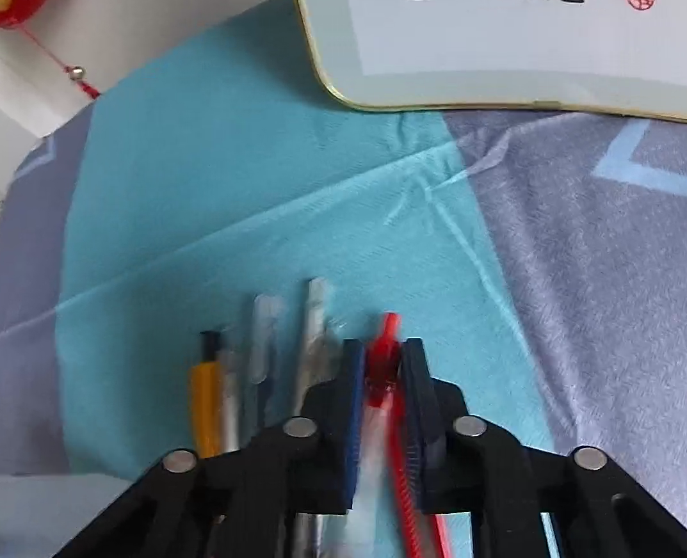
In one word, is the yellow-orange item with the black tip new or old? Unknown
please estimate depth for the pens at (263, 356)
Answer in a sentence. The pens at (263, 356) appear at a camera distance of 147 millimetres.
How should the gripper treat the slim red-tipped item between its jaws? Hold it gently but firmly so that it doesn't slip or get crushed.
Guess how far point (415, 130) is from the lens. Answer in a sentence. Along the camera's viewing axis, point (415, 130) is 154 millimetres out.
Report the depth value at the point at (383, 356). Answer in a sentence. The point at (383, 356) lies at roughly 126 millimetres from the camera.
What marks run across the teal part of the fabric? Crease lines
hey which is further back, point (424, 137) or the point at (423, 535)
Answer in a sentence. Of the pair point (424, 137) and the point at (423, 535), the one farther out is point (424, 137).
